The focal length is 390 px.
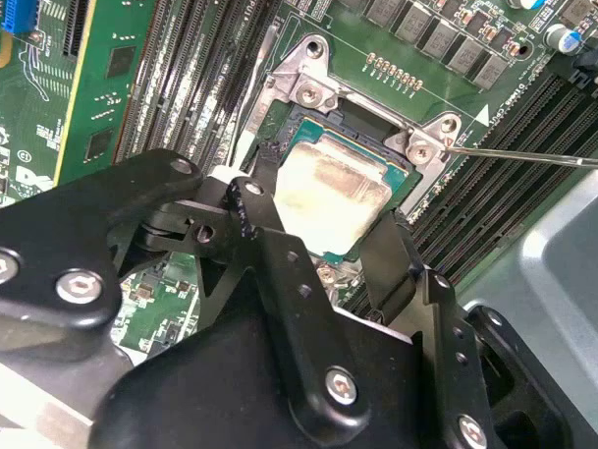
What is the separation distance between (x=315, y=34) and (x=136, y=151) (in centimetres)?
7.8

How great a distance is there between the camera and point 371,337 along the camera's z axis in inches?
3.45

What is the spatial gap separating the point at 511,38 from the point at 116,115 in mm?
133

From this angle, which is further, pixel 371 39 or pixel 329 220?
pixel 329 220

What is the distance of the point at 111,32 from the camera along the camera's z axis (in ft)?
0.337

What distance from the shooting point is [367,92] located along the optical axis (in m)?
0.135

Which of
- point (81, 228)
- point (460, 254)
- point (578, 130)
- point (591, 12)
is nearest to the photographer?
point (81, 228)

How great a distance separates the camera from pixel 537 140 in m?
0.143

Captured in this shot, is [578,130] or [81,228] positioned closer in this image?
[81,228]

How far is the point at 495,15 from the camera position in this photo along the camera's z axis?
120mm

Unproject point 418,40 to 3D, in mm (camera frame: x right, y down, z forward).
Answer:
(38, -58, 122)

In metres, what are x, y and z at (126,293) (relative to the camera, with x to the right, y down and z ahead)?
(-0.087, 0.034, 0.196)

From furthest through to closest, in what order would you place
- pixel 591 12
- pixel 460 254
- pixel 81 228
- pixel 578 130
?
pixel 460 254 → pixel 578 130 → pixel 591 12 → pixel 81 228

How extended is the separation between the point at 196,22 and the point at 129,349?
7.10 inches

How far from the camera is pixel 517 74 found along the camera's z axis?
0.429 ft

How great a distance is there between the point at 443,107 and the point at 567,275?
8.3cm

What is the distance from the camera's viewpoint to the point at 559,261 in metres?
0.156

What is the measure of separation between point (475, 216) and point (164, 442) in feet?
0.491

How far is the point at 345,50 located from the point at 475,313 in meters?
0.092

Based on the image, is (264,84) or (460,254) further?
(460,254)

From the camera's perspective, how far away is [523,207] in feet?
0.528

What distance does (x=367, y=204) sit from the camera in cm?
14.9

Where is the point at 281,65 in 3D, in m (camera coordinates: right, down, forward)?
(-0.006, -0.053, 0.129)
